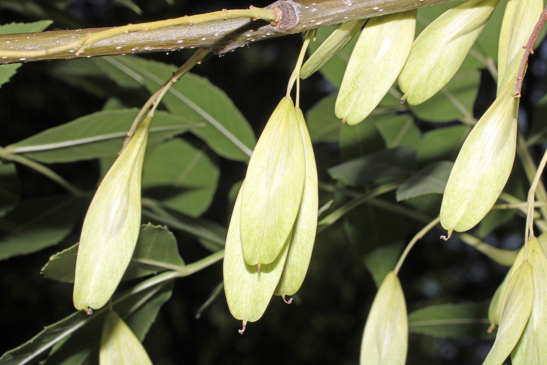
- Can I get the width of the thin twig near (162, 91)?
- 0.002 metres
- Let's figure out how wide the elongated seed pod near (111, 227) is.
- 0.011 metres
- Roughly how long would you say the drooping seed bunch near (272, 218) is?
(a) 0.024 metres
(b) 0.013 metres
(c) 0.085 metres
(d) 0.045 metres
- (d)
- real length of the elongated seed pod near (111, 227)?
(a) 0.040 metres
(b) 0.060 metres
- (a)
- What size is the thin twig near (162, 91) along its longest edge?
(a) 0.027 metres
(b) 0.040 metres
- (a)
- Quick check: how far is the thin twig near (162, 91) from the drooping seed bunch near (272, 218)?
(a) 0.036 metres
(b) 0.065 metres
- (a)
